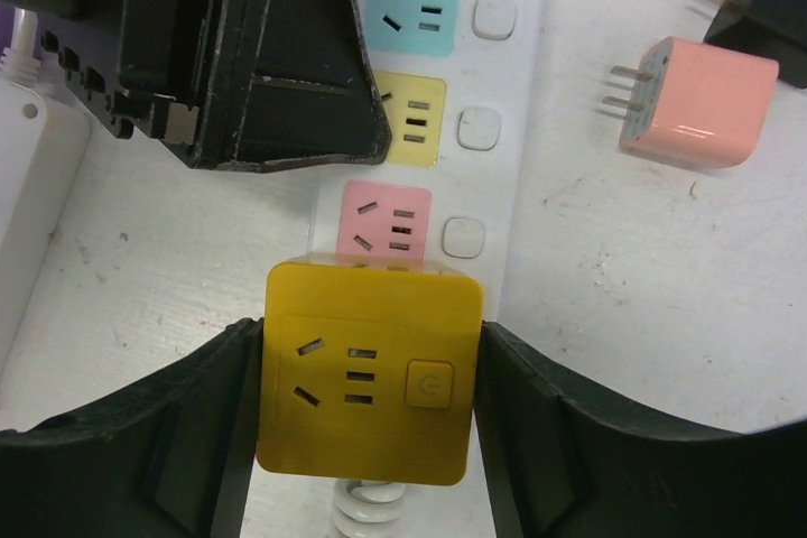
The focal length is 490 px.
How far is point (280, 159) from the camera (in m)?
0.14
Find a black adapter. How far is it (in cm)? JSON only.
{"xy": [797, 33], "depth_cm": 18.5}
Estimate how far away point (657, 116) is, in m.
0.19
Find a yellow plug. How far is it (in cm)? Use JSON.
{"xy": [371, 319], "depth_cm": 13.0}
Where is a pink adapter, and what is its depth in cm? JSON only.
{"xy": [705, 86], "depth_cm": 18.5}
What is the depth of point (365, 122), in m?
0.16
